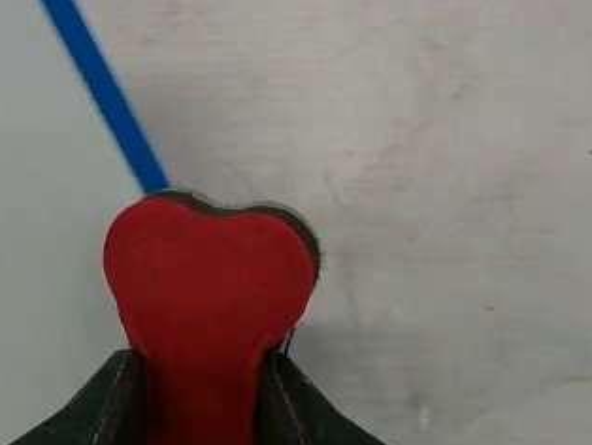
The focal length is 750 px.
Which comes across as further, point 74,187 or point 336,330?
point 336,330

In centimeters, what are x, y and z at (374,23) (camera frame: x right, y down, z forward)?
(2.4, -6.3, 24.5)

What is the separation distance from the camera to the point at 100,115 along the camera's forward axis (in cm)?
14.5

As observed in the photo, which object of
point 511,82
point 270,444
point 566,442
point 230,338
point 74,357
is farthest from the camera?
point 511,82

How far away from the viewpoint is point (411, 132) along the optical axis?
232mm

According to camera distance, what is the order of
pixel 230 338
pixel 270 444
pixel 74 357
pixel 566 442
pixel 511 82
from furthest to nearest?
pixel 511 82, pixel 566 442, pixel 74 357, pixel 230 338, pixel 270 444

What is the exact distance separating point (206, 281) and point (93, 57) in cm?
5.0

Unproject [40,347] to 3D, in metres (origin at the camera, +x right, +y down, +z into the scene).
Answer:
(-0.054, 0.026, 0.150)

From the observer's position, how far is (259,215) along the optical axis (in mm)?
132

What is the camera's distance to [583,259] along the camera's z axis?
21.6cm

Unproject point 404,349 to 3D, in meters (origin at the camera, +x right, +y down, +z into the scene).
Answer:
(0.030, 0.036, 0.210)

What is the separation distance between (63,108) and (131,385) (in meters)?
0.06

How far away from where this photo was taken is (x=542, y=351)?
0.21 m

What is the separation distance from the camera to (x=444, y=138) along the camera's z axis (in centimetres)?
23.1

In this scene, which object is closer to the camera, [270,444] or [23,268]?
[270,444]

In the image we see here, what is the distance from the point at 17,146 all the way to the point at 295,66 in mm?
118

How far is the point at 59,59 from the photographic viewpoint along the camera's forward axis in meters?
0.14

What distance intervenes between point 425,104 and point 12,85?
0.438 ft

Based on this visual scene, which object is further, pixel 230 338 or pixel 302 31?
pixel 302 31

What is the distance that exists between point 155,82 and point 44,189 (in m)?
0.10

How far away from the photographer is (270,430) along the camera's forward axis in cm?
10.8

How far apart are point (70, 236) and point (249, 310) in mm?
44

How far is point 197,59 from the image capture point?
245 millimetres
